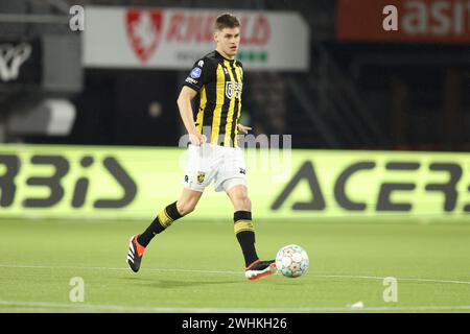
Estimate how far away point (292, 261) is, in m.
10.961
